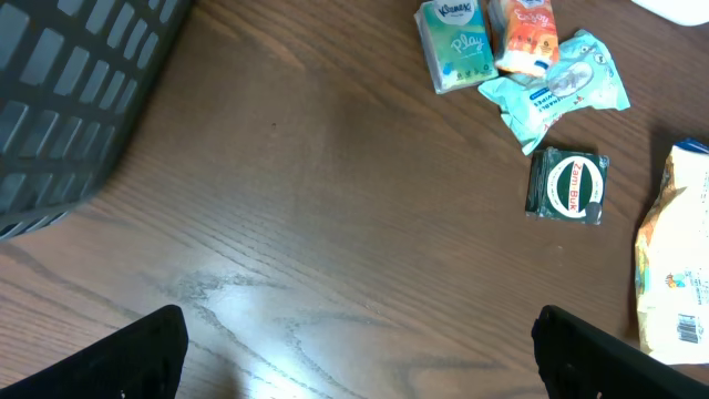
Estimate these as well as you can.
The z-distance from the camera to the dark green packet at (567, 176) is 0.322m.
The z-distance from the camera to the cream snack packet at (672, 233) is 0.340m.
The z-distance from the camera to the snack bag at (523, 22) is 0.288m.
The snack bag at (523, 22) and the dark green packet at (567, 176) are 0.138m apart.
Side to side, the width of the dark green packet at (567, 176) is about 0.065m.
